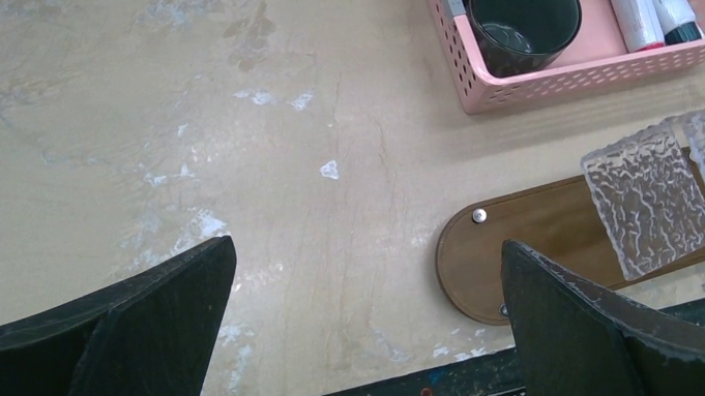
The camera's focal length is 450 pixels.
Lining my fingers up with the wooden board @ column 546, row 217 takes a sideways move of 14.1 cm right.
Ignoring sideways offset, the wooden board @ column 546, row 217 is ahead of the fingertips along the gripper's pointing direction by 14.5 cm.
